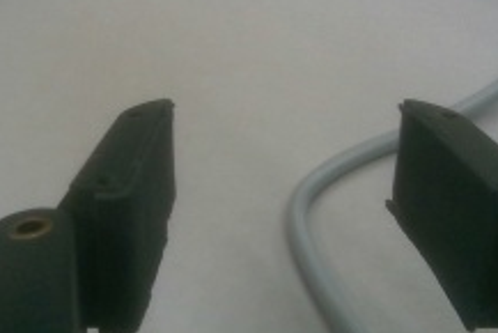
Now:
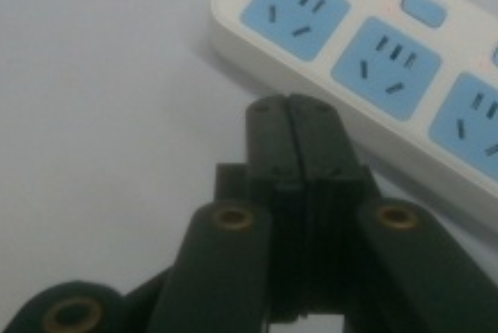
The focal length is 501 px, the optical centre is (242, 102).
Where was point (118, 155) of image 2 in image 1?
[409, 5]
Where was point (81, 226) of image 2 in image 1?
[387, 42]
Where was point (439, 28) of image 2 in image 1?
out of view
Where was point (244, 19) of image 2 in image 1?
out of view
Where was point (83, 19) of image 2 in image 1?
out of view
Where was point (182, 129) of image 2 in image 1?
out of view
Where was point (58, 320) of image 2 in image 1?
on the gripper
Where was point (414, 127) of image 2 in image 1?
out of view
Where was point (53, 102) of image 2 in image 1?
out of view
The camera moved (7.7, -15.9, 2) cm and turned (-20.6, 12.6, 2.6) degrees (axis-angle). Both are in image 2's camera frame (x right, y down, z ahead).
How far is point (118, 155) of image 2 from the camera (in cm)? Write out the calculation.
Same point in image 1: (409, 5)
Lens distortion: small
Corrected for the turn = (409, 5) rotated by (20.6, -12.6, -2.6) degrees = (298, -201)
Disparity in y = -201 − 155 = -356 px
Pixels from centre = -201 − 102 = -303 px
Depth = (focal length × move down − pixels from centre × move ahead) ÷ disparity = (501 × (-15.9) − (-303) × 2) ÷ (-356) = (-7965.9 − (-606)) ÷ (-356) = -7359.9 ÷ (-356) = 20.7 cm
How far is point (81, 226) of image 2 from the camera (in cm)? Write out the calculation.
Same point in image 1: (387, 42)
Lens distortion: small
Corrected for the turn = (387, 42) rotated by (20.6, -12.6, -2.6) degrees = (274, -157)
Disparity in y = -157 − 226 = -383 px
Pixels from centre = -157 − 102 = -259 px
Depth = (focal length × move down − pixels from centre × move ahead) ÷ disparity = (501 × (-15.9) − (-259) × 2) ÷ (-383) = (-7965.9 − (-518)) ÷ (-383) = -7447.9 ÷ (-383) = 19.4 cm
